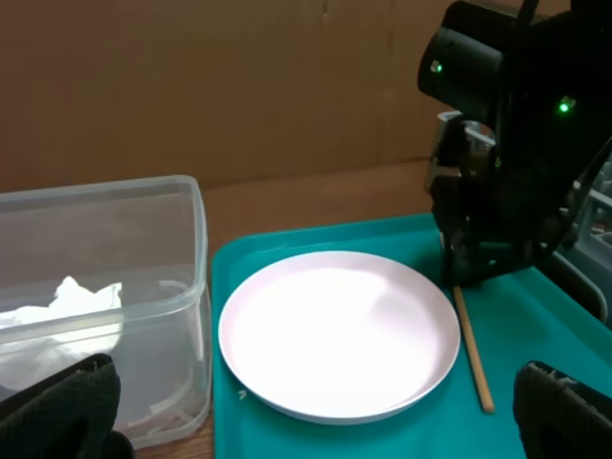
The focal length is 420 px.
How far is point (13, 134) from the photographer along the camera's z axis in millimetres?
516

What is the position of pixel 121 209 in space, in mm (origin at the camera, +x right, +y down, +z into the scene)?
(-160, -17, 363)

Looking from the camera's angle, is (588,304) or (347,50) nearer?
(588,304)

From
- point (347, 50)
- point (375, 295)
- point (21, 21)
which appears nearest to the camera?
point (375, 295)

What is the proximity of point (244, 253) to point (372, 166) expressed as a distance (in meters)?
0.312

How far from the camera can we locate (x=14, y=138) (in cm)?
51.9

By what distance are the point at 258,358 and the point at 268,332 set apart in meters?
0.030

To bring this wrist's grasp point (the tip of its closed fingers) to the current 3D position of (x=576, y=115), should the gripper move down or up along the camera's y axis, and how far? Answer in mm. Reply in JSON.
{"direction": "up", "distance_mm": 99}

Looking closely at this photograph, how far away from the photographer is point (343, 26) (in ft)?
1.805

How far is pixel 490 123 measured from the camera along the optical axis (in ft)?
0.895

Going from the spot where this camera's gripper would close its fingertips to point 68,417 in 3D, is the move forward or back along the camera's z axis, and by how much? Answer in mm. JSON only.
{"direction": "back", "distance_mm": 17}

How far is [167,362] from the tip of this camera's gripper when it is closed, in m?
0.178

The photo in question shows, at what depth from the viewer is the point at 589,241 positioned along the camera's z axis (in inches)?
13.47

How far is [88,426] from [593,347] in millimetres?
359

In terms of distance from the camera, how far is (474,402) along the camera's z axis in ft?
0.912

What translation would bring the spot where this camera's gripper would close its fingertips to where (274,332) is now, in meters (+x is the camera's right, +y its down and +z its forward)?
(-0.027, 0.049, 0.241)

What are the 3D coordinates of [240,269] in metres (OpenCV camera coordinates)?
(-0.066, 0.040, 0.419)

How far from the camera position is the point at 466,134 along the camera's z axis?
1.242ft

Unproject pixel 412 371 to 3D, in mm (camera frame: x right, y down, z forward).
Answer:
(77, 103, 296)

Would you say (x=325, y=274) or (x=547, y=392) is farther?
(x=325, y=274)

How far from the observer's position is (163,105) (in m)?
0.543

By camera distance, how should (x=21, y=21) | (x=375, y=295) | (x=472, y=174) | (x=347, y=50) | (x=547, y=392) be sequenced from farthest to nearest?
(x=347, y=50)
(x=21, y=21)
(x=375, y=295)
(x=472, y=174)
(x=547, y=392)

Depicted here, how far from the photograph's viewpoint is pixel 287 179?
63.2 centimetres

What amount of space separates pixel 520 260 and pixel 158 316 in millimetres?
268

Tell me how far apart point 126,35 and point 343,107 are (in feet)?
0.965

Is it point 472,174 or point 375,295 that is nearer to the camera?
point 472,174

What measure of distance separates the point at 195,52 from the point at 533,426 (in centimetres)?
54.2
